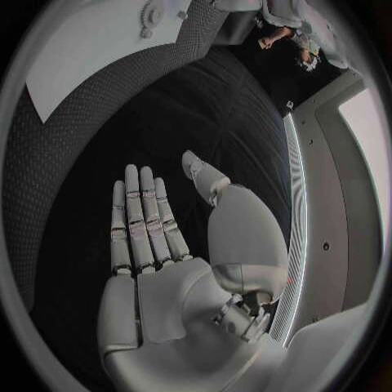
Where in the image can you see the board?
(98, 49)

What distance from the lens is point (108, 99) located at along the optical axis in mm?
175

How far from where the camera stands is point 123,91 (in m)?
0.207

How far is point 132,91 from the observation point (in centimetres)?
23.5
